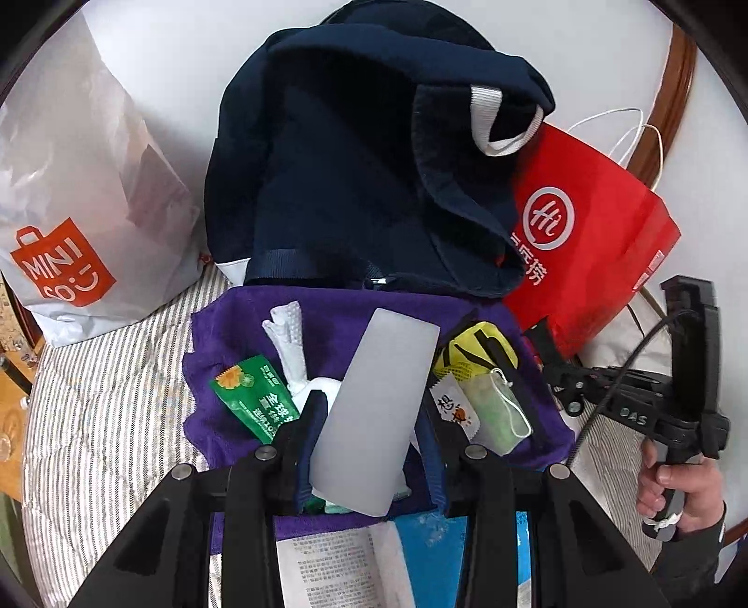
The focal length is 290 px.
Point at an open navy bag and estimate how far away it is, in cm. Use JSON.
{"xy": [356, 187], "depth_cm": 29.4}
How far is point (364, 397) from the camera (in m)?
0.108
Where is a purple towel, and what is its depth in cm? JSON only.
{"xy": [234, 323], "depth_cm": 23.2}
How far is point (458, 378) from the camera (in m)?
0.263
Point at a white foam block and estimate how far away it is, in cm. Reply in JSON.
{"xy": [374, 412], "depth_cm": 10.5}
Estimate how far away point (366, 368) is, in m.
0.112
